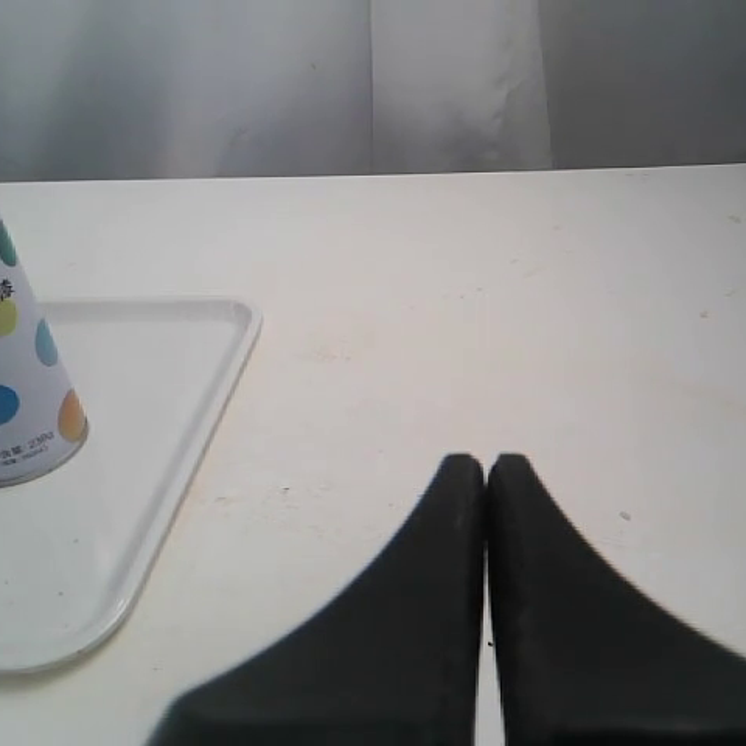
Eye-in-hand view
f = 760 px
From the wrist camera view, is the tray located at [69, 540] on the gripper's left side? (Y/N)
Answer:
Y.
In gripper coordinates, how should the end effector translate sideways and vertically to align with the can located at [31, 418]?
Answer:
Left by 20.6 cm and down by 8.7 cm.
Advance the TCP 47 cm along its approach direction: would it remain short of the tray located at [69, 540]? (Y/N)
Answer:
N.
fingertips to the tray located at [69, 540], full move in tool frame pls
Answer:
Left by 17.9 cm, down by 12.9 cm and forward by 19.2 cm.
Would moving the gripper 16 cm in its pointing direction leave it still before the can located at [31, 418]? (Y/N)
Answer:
Y.
